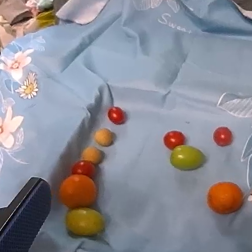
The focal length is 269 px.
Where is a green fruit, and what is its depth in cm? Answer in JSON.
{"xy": [187, 157], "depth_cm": 34.6}
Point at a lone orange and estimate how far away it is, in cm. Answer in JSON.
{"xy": [224, 198], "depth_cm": 28.8}
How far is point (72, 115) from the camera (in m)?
0.406
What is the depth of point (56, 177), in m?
0.321
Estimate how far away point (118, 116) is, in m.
0.417
